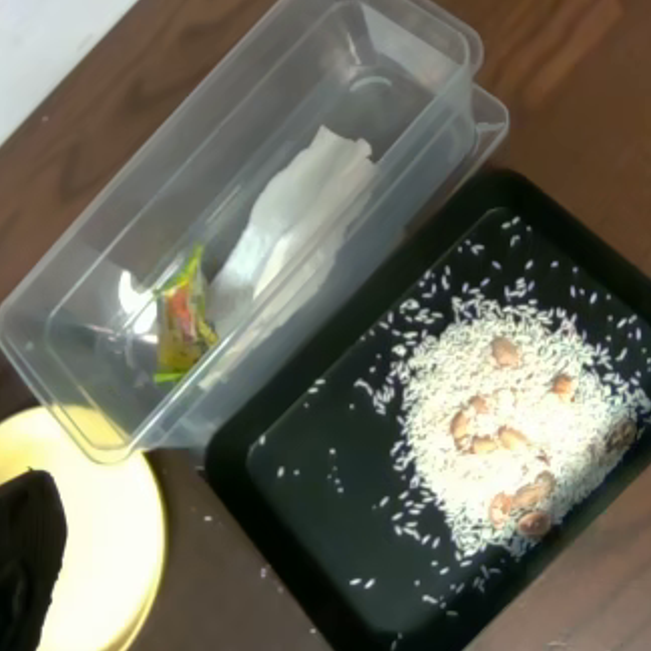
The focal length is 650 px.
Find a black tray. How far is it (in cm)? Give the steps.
Location: (308, 435)
Edge pixels: (290, 590), (621, 259)
Size in pixels = √((621 − 290)² + (590 − 259)²) = 468 px
Actual size ≈ 28.6 cm
Distance from the camera = focal length × actual size ÷ size in pixels = 650 × 28.6 ÷ 468 = 39.7 cm
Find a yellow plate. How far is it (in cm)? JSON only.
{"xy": [115, 515], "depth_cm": 44.4}
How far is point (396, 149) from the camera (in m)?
0.361
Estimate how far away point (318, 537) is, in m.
0.409
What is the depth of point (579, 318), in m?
0.403
